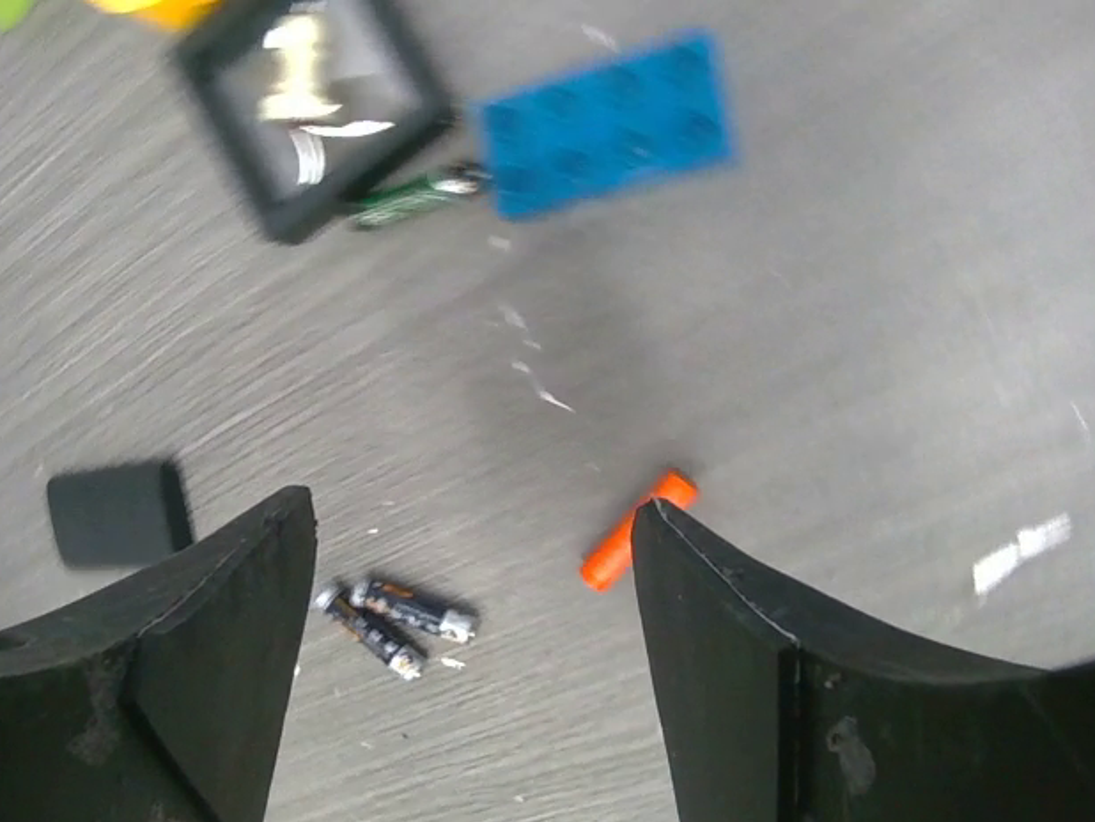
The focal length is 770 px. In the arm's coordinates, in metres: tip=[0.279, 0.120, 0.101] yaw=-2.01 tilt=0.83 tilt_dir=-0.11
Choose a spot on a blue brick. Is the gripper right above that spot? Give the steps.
Blue brick: pixel (612, 128)
Spot straight below the gripper: (577, 454)
Gap right in the image ≈ 0.013 m
Gap up in the image ≈ 0.089 m
Image right, in the arm's axes = (cos(yaw), sin(yaw)) = (cos(-2.01), sin(-2.01)) = (-0.425, -0.905)
Image up, in the arm's axes = (-sin(yaw), cos(yaw)) = (0.905, -0.425)
Move = gap right * image right + gap up * image up = 0.013 * (-0.425, -0.905) + 0.089 * (0.905, -0.425) = (0.075, -0.050) m
New position = tip + move = (0.279, 0.120) + (0.075, -0.050) = (0.354, 0.070) m
Length of the move = sqrt(0.075^2 + (-0.050)^2) = 0.090 m
Lined up (within 0.02 m)? 0.090 >= 0.02, so no
